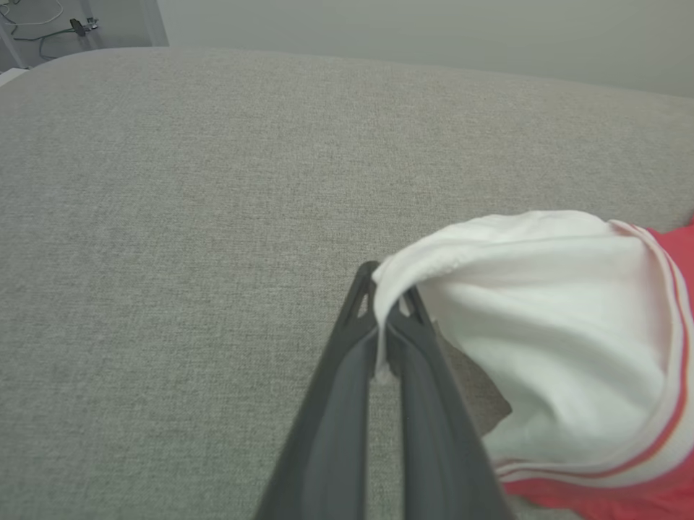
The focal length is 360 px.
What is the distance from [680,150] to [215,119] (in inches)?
14.89

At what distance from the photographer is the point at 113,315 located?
165 mm

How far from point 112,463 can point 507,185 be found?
246 mm

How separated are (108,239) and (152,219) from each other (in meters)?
0.023

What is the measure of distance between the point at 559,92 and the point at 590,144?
0.108 m

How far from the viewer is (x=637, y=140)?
274 millimetres

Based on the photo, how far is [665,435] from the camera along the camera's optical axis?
0.300 feet

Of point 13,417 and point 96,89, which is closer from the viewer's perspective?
point 13,417

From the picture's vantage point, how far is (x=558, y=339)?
100mm

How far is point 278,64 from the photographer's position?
33.0 cm

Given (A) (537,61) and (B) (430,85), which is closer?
(B) (430,85)

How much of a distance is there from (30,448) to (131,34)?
151.6 centimetres

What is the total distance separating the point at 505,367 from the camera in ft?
0.352

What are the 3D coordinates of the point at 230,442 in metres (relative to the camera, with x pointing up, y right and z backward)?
(-0.070, -0.044, -0.139)

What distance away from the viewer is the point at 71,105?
0.273m

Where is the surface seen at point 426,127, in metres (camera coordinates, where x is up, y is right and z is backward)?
(0.101, 0.061, -0.262)

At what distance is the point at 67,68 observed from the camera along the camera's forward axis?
0.323 metres

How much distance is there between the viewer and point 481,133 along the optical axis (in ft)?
0.855

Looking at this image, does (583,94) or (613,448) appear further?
(583,94)

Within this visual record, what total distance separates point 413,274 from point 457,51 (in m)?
0.591

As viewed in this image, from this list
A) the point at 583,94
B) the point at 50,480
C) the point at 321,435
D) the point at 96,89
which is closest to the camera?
the point at 321,435

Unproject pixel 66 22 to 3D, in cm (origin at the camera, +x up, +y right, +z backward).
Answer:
(86.2, -101.8, -125.6)

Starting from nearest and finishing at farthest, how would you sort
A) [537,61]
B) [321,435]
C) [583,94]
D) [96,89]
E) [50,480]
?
[321,435] < [50,480] < [96,89] < [583,94] < [537,61]
